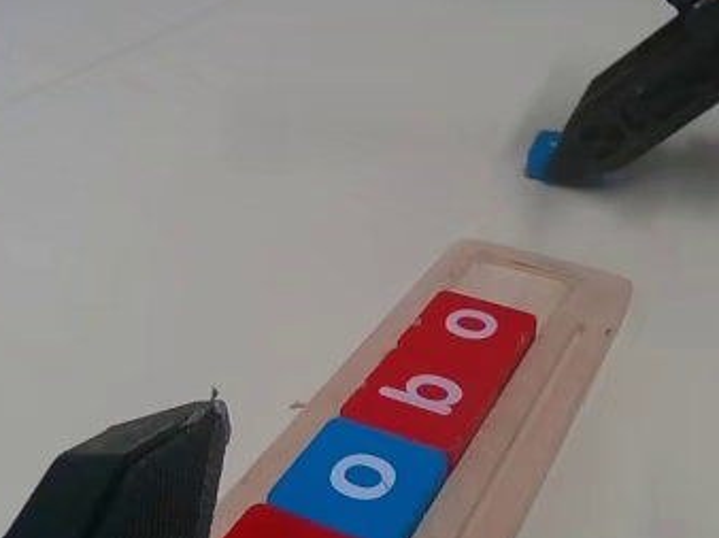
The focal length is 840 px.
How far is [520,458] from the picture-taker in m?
0.180

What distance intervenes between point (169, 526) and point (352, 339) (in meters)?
0.160

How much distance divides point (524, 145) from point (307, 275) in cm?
12.9

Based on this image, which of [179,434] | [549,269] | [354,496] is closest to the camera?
[179,434]

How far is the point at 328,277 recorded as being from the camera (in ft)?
0.870

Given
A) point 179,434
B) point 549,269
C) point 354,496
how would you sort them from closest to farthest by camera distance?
point 179,434, point 354,496, point 549,269

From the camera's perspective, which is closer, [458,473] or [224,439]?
[224,439]

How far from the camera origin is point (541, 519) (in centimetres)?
18.2

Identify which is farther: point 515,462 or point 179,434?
point 515,462

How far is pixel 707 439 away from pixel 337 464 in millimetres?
97

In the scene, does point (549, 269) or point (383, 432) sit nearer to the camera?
point (383, 432)

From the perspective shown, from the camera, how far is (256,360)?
0.233 metres

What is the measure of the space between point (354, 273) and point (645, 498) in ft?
0.391

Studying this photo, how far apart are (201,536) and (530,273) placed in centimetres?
16.6

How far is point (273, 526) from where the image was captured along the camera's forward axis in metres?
0.156

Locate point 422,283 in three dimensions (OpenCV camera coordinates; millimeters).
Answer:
(18, 5, 238)

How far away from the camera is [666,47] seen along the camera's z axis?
27.2 centimetres

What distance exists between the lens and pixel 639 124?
283 mm

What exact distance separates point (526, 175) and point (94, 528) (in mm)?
273

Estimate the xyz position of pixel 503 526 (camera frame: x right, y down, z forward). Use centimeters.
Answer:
(2.9, 5.2, 16.3)

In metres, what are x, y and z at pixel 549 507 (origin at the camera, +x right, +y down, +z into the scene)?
(0.044, 0.055, 0.185)

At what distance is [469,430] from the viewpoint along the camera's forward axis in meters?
0.176

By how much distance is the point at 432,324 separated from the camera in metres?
0.214
